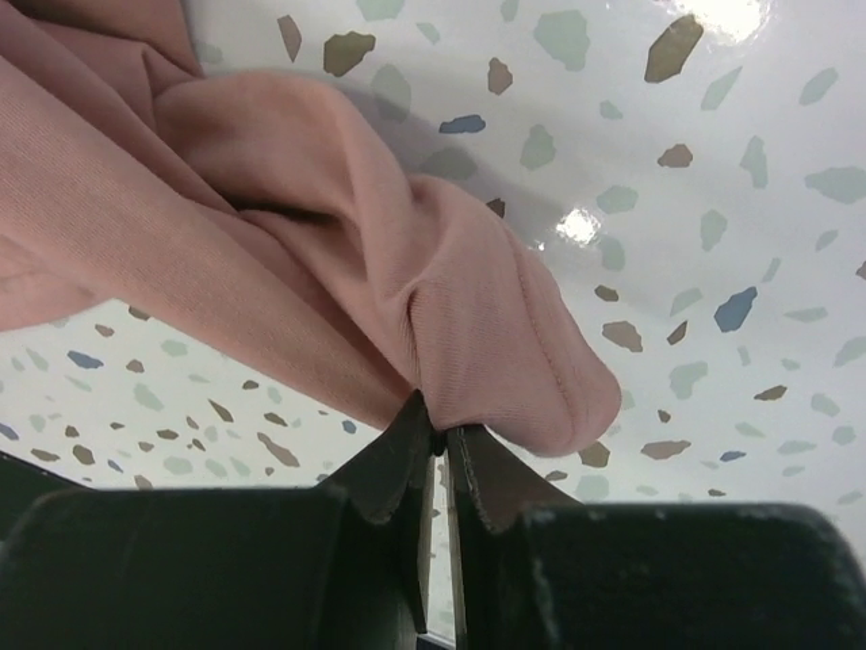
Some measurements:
- Is the pink cloth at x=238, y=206 to your left, gripper-wise? Return a boolean.
- True
- Would a 130mm advance of the TCP along its approach vector fall short of the pink cloth? Return a boolean.
- False
